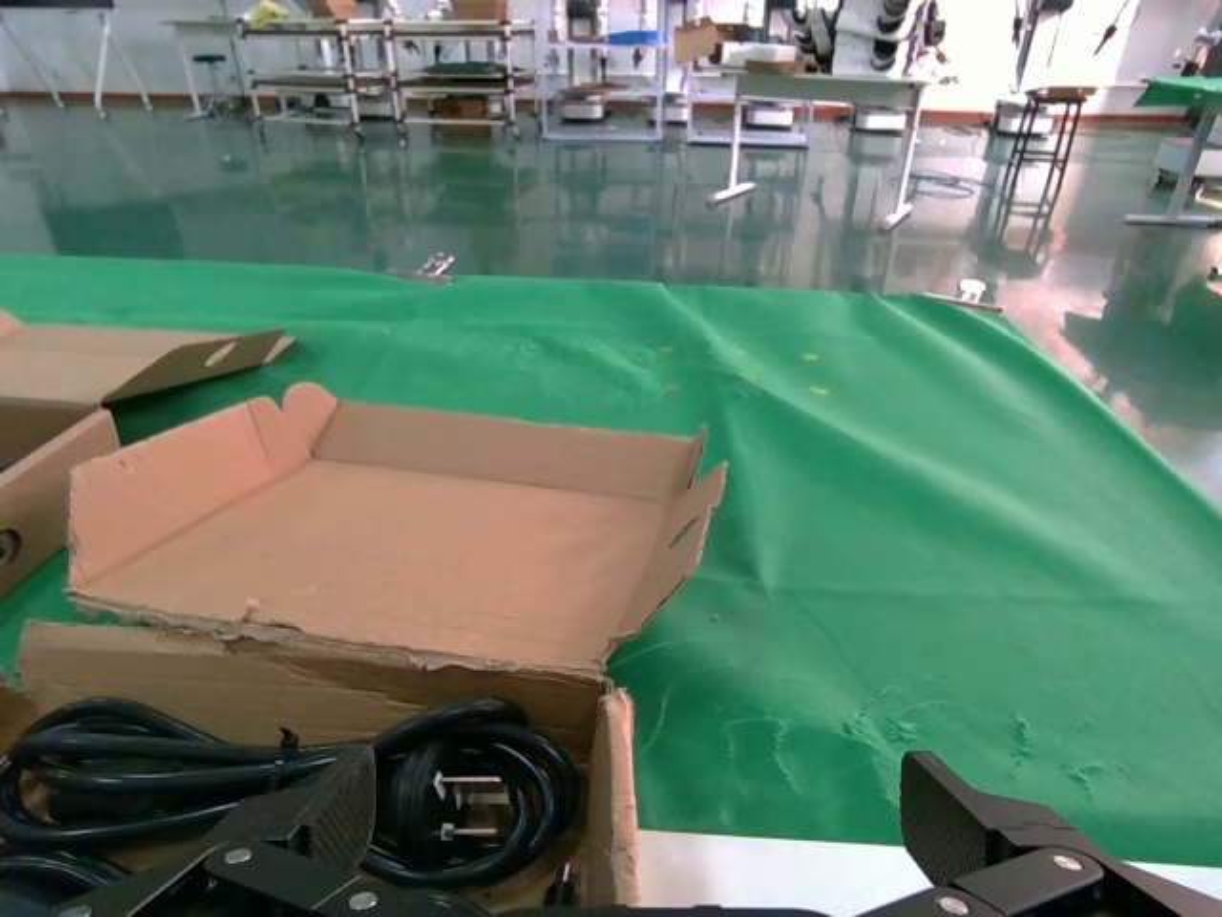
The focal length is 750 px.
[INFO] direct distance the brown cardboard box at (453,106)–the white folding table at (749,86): 2.706 m
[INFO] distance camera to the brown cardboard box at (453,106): 4.903 m
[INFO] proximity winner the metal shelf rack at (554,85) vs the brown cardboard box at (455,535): The brown cardboard box
